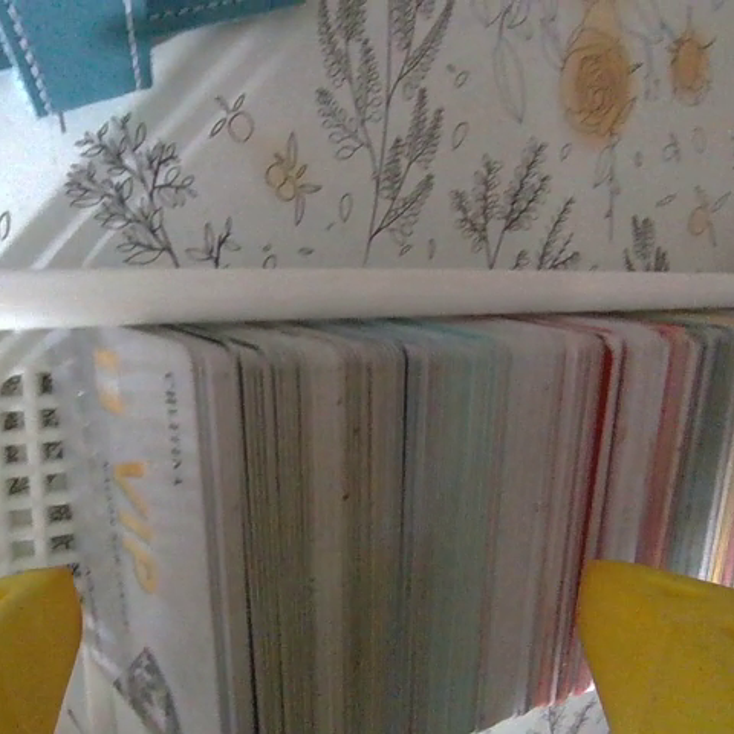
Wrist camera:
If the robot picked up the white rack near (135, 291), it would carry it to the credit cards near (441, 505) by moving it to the right in the frame.
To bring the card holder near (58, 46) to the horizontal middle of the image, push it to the right.
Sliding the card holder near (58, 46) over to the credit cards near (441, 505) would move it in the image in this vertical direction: down.
